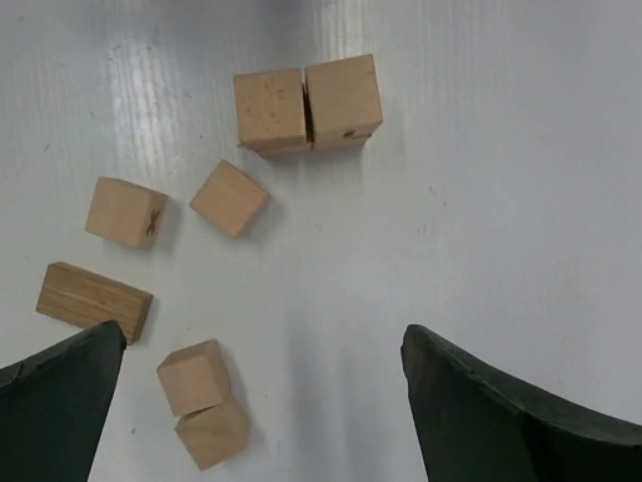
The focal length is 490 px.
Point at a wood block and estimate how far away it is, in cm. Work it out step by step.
Pixel: (76, 297)
Edges: (43, 285), (144, 319)
Size in pixels = √((144 - 43)² + (319 - 285)²) = 107 px
Real size ≈ 6.1 cm
Depth = focal length · real size / size in pixels = 490 · 6.1 / 107 = 27.9 cm
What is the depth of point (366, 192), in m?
0.277
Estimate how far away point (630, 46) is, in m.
0.259
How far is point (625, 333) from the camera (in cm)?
27.8
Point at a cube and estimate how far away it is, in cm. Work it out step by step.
Pixel: (194, 374)
Edges: (164, 389), (226, 367)
Size in pixels = √((226 - 164)² + (389 - 367)²) = 66 px
Real size ≈ 3.6 cm
Depth = focal length · real size / size in pixels = 490 · 3.6 / 66 = 26.7 cm
